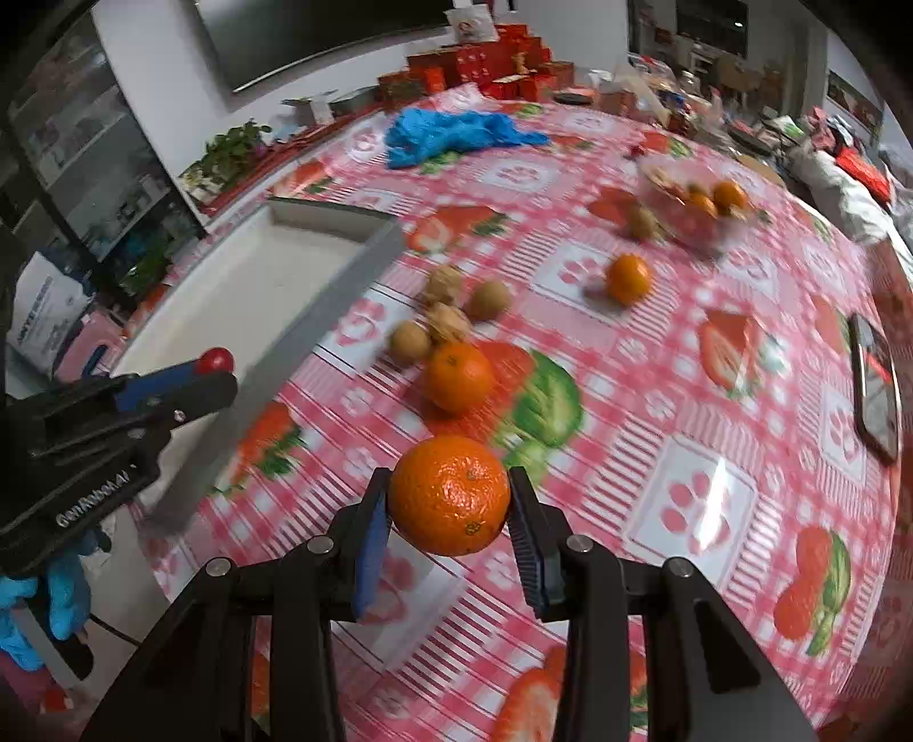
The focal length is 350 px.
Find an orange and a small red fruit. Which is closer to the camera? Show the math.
Orange: pixel (448, 495), depth ≈ 9.5 cm
Small red fruit: pixel (217, 359), depth ≈ 14.5 cm
Comparison: 9.5 < 14.5
Answer: orange
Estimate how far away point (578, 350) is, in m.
0.203
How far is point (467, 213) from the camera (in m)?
0.291
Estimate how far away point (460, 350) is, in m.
0.181
